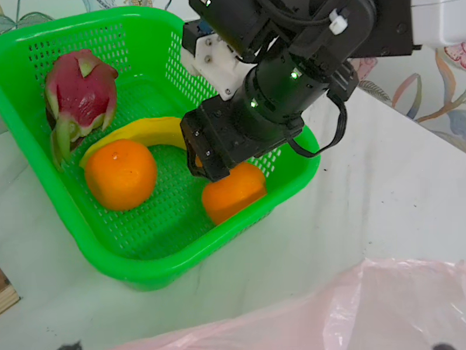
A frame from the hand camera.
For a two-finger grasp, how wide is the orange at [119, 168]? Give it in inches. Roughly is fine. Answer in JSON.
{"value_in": 3}
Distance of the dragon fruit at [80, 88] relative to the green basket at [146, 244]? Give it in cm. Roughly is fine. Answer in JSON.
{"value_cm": 19}
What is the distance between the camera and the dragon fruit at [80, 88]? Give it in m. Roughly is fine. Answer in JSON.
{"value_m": 0.47}
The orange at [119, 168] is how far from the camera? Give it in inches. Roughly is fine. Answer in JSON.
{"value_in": 17}
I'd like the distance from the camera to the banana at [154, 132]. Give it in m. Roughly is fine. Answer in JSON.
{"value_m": 0.50}
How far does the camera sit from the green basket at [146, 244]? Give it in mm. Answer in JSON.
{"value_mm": 423}
